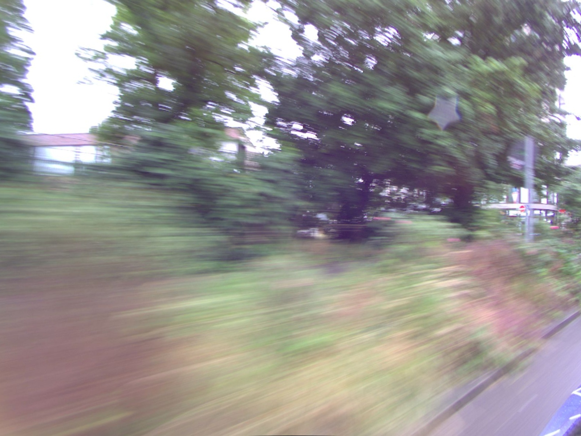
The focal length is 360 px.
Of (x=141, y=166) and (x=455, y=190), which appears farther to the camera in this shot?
(x=455, y=190)

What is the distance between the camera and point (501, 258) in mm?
5111

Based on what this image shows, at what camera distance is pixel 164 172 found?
6.21m

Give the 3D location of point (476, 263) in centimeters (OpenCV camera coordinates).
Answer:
(259, 61, 499)

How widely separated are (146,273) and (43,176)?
212 cm

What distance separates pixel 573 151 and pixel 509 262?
7652 millimetres

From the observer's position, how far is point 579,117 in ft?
31.9

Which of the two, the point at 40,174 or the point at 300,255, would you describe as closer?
the point at 40,174

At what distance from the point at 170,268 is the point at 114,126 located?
8.79m

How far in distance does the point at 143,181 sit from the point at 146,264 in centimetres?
136

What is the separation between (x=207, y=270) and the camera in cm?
648

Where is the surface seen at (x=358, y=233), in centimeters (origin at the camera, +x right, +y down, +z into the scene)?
(205, 45, 1092)

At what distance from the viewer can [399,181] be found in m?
13.6

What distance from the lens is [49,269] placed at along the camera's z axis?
547cm

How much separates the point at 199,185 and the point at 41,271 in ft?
9.11

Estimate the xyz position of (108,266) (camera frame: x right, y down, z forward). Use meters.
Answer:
(-2.86, 0.73, 5.72)

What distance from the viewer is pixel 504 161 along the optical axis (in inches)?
344

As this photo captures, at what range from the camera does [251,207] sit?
6.26 m

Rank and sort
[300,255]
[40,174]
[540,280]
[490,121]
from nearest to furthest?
[40,174] → [540,280] → [300,255] → [490,121]

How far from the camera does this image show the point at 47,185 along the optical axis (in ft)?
18.4

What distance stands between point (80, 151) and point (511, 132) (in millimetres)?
9254

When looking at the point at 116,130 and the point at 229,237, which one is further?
the point at 116,130

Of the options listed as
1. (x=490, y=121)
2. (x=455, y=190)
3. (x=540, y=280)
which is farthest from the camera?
(x=455, y=190)
